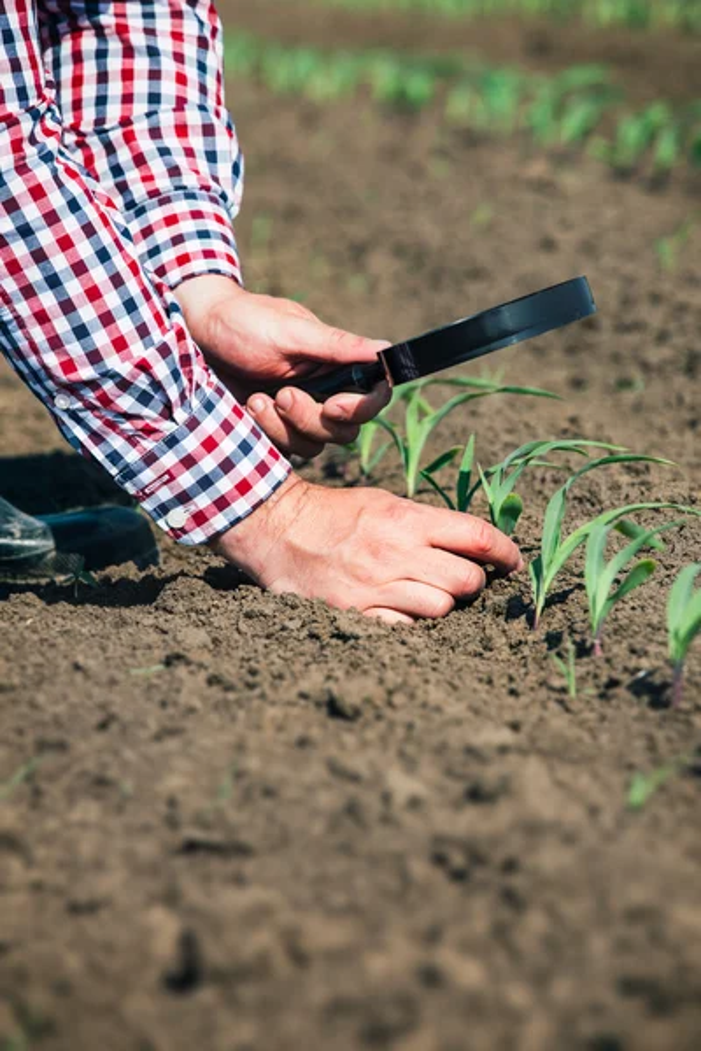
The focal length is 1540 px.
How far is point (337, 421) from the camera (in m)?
0.88
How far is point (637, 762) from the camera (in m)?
0.71
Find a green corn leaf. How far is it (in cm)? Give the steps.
Position in the image: (594, 522)
Edge pixels: (545, 570), (694, 508)
Span in the image = √((694 - 545)² + (570 - 508)²) = 161 px
Real span ≈ 8.5 cm
Depth = focal length · real span / span in the image = 1540 · 8.5 / 161 = 81.3 cm
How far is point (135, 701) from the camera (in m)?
0.76
